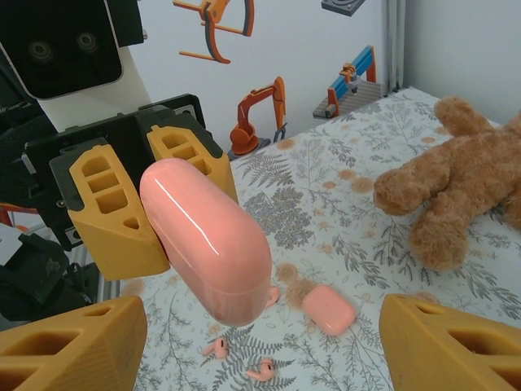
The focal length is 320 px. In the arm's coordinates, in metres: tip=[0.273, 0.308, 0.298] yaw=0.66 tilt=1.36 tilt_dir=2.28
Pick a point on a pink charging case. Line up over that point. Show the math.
Pink charging case: pixel (207, 244)
Where the gripper would land: (263, 311)
Offset right in the picture ≈ -0.011 m
Offset up in the picture ≈ 0.010 m
Picture right, in the arm's axes = (cos(yaw), sin(yaw)) = (cos(0.66), sin(0.66)) = (0.790, 0.613)
Picture up, in the arm's axes = (-sin(yaw), cos(yaw)) = (-0.613, 0.790)
Move = offset right × picture right + offset up × picture up = -0.011 × (0.790, 0.613) + 0.010 × (-0.613, 0.790) = (-0.015, 0.001) m
Goal = tip + move = (0.273, 0.308) + (-0.015, 0.001) = (0.258, 0.309) m
Length of the move = √((-0.015)² + 0.001²) = 0.015 m
Already lined up (within 0.02 m)? 0.015 < 0.02, so yes
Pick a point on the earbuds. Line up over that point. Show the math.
Earbuds: pixel (216, 349)
Where the gripper would land: (263, 311)
Offset right in the picture ≈ -0.125 m
Offset up in the picture ≈ 0.130 m (as if seen from straight overhead; perspective puts the point's pixel below the landing spot)
Picture right, in the arm's axes = (cos(yaw), sin(yaw)) = (cos(0.66), sin(0.66)) = (0.790, 0.613)
Picture up, in the arm's axes = (-sin(yaw), cos(yaw)) = (-0.613, 0.790)
Move = offset right × picture right + offset up × picture up = -0.125 × (0.790, 0.613) + 0.130 × (-0.613, 0.790) = (-0.178, 0.026) m
Goal = tip + move = (0.273, 0.308) + (-0.178, 0.026) = (0.095, 0.334) m
Length of the move = √((-0.178)² + 0.026²) = 0.180 m
Already lined up (within 0.02 m)? 0.180 ≥ 0.02, so no
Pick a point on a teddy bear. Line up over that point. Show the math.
Teddy bear: pixel (456, 195)
Where the gripper would land: (263, 311)
Offset right in the picture ≈ 0.190 m
Offset up in the picture ≈ 0.248 m
Picture right, in the arm's axes = (cos(yaw), sin(yaw)) = (cos(0.66), sin(0.66)) = (0.790, 0.613)
Picture up, in the arm's axes = (-sin(yaw), cos(yaw)) = (-0.613, 0.790)
Move = offset right × picture right + offset up × picture up = 0.190 × (0.790, 0.613) + 0.248 × (-0.613, 0.790) = (-0.002, 0.312) m
Goal = tip + move = (0.273, 0.308) + (-0.002, 0.312) = (0.271, 0.620) m
Length of the move = √((-0.002)² + 0.312²) = 0.312 m
Already lined up (within 0.02 m)? 0.312 ≥ 0.02, so no
